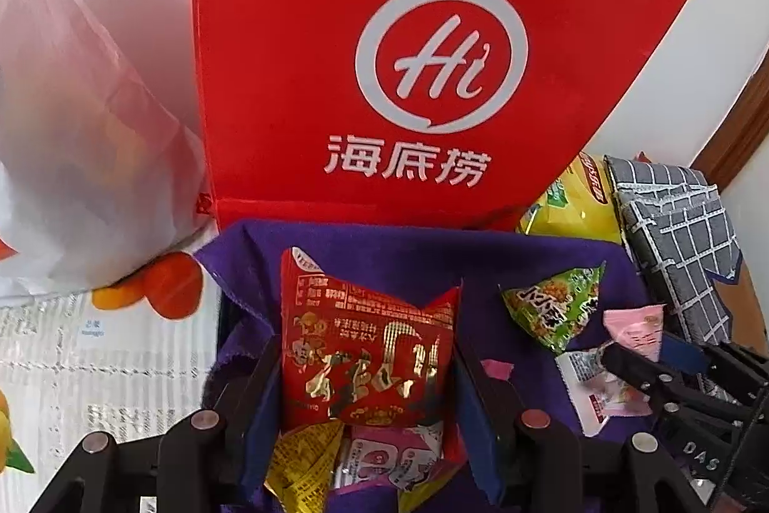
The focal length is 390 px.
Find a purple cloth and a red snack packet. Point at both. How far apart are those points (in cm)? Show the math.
Purple cloth: at (376, 246), depth ≈ 25.1 cm
Red snack packet: at (366, 352), depth ≈ 9.4 cm
Offset in the image plane ≈ 2.8 cm
Depth offset = 25.1 - 9.4 = 15.7 cm
Straight-line distance = √(offset in the image plane² + depth offset²) = √(2.8² + 15.7²) = 15.9 cm
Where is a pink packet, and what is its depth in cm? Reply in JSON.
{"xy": [388, 458], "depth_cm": 15.0}
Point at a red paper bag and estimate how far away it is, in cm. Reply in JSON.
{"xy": [426, 52], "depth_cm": 15.6}
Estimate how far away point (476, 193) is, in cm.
24.0
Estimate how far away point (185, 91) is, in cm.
25.5
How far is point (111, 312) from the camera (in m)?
0.208
